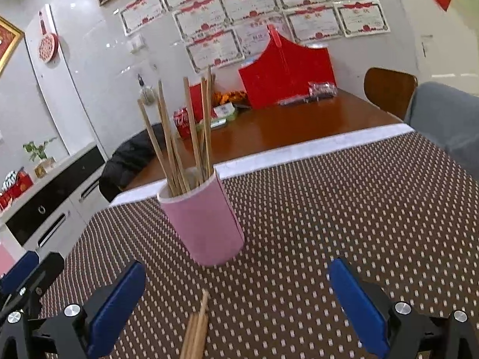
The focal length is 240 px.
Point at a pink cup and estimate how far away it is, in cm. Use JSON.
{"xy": [204, 222], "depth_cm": 27.3}
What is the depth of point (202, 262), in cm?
30.7
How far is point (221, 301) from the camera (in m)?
0.250
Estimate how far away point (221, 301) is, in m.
0.250
